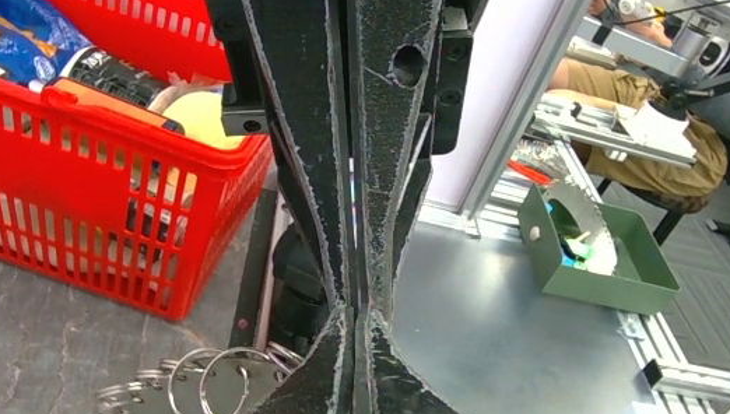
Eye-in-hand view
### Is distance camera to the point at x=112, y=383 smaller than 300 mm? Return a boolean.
False

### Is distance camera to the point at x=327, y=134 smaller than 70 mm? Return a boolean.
False

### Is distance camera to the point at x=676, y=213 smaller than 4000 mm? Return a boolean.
True

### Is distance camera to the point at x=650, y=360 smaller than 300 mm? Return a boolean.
False

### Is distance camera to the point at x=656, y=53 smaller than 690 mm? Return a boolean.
False

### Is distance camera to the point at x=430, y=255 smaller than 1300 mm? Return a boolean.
True

